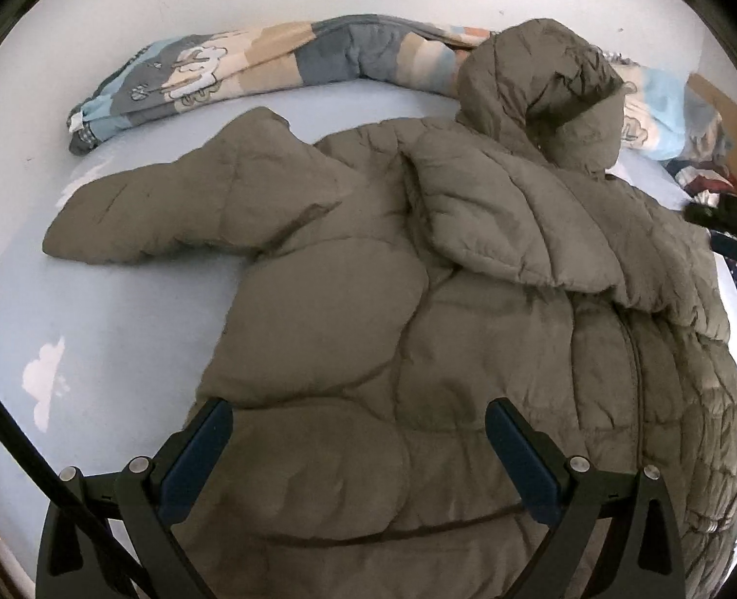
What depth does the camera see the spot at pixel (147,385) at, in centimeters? ~15.6 centimeters
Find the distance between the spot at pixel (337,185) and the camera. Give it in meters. ~0.205 meters
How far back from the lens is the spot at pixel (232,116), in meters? ~0.393 meters
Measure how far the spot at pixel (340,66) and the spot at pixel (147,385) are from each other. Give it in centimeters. ~56.7 centimeters
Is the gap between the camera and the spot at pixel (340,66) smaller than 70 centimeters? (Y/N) Y
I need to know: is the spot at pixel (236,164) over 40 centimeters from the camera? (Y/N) N
